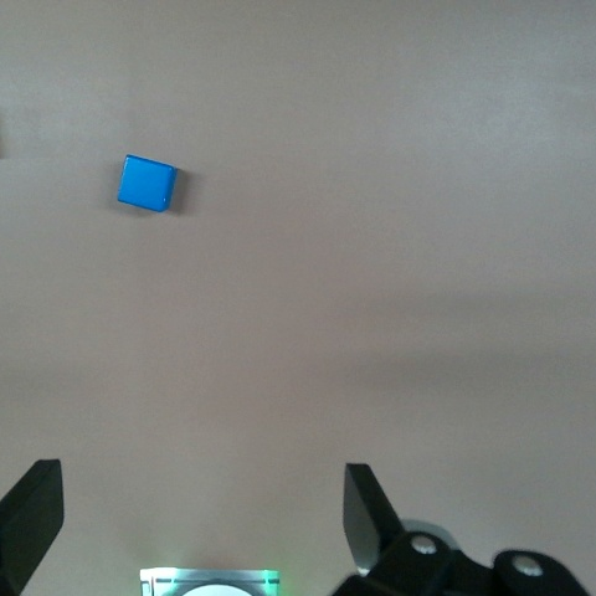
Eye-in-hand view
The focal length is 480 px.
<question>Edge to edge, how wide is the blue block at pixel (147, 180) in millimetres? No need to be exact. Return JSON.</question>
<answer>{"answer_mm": 54}</answer>
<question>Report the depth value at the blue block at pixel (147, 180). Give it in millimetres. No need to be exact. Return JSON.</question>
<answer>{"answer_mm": 502}</answer>
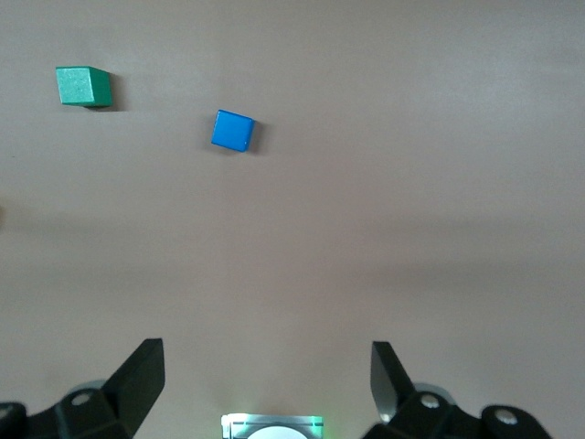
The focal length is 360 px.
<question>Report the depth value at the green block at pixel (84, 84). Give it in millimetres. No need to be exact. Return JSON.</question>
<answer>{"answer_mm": 495}</answer>
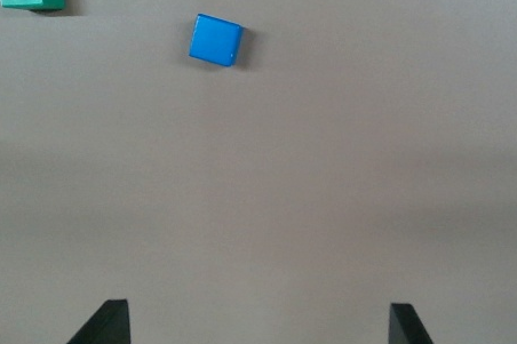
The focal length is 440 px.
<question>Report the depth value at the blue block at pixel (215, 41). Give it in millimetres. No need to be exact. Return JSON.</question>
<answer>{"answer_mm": 506}</answer>
